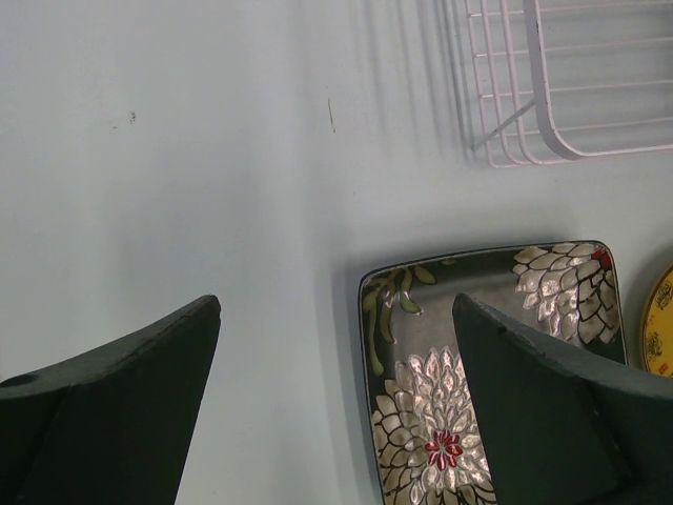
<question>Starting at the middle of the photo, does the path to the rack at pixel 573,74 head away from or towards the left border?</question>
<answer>away from</answer>
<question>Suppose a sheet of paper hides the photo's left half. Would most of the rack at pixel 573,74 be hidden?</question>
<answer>no</answer>
